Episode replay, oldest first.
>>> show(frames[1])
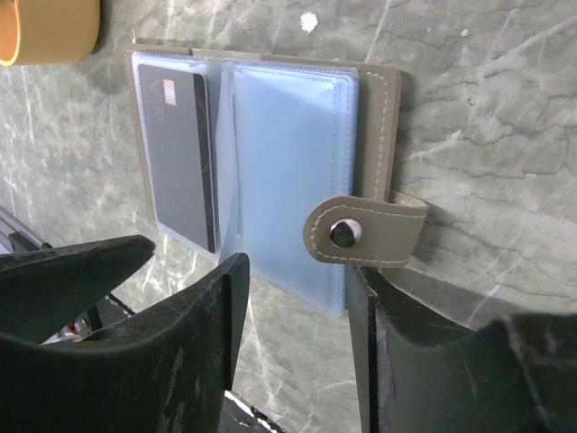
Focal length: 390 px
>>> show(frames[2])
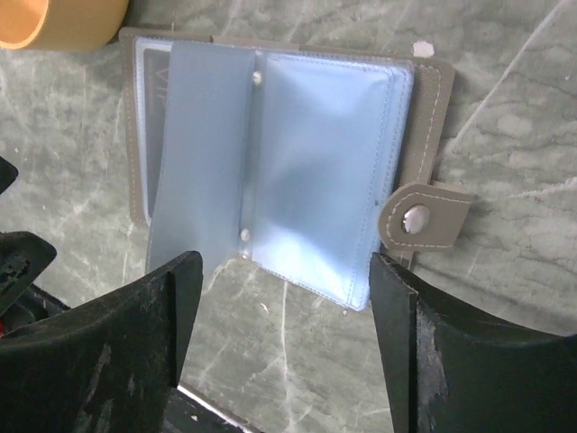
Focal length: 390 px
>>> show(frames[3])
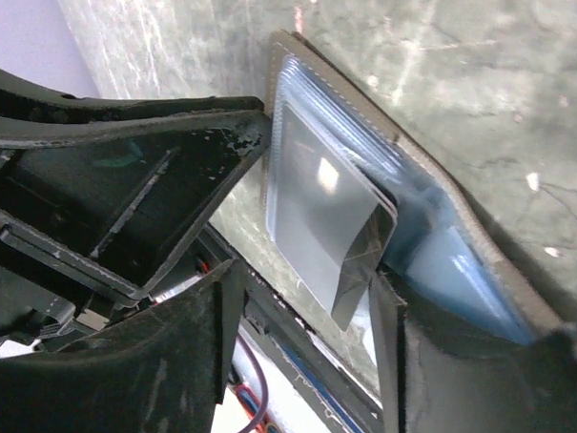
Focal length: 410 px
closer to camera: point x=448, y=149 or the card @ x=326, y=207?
point x=448, y=149

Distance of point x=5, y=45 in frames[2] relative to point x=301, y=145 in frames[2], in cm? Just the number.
14.3

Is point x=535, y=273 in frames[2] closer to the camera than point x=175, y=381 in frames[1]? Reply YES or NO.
NO.

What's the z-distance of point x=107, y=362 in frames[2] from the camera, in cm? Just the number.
8.3

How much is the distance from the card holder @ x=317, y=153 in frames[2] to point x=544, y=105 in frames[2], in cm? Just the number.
7.9

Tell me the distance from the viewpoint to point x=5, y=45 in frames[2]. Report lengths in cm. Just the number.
17.8

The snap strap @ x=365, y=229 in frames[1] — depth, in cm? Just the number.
12.2

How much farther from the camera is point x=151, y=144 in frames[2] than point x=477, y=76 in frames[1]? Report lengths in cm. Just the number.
9.3

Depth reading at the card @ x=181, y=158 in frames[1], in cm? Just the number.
19.0

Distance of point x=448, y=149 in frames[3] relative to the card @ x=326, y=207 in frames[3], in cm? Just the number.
5.2

